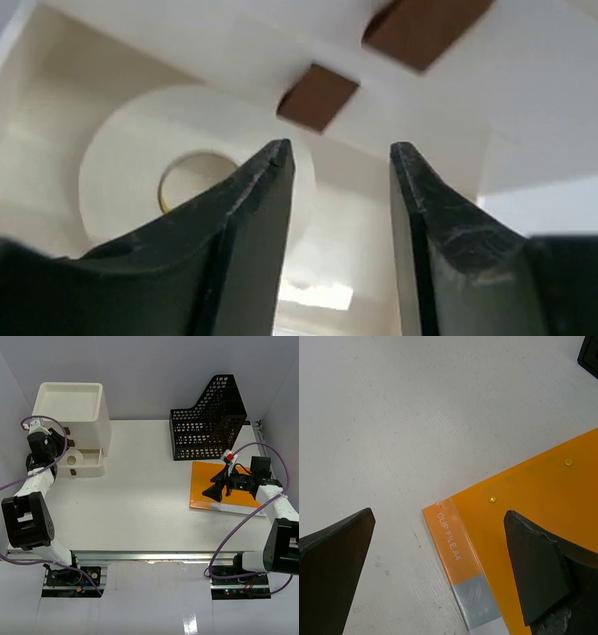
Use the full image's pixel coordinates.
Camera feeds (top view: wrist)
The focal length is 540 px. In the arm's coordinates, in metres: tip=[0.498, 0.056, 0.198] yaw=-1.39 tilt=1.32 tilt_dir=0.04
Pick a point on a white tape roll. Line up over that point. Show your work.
White tape roll: at (137, 156)
Spot straight below the gripper: (198, 233)
Offset right in the image ≈ -0.038 m
Offset up in the image ≈ 0.036 m
Image right, in the arm's axes = (cos(yaw), sin(yaw)) = (cos(-1.39), sin(-1.39)) = (0.180, -0.984)
Image up, in the arm's axes = (-sin(yaw), cos(yaw)) = (0.984, 0.180)
Move = offset right * image right + offset up * image up = -0.038 * (0.180, -0.984) + 0.036 * (0.984, 0.180) = (0.029, 0.044) m
New position = tip + move = (0.498, 0.056) + (0.029, 0.044) = (0.527, 0.100) m
Length of the move = sqrt(0.029^2 + 0.044^2) = 0.053 m
Lined up before moving (within 0.02 m)? 0.053 >= 0.02, so no
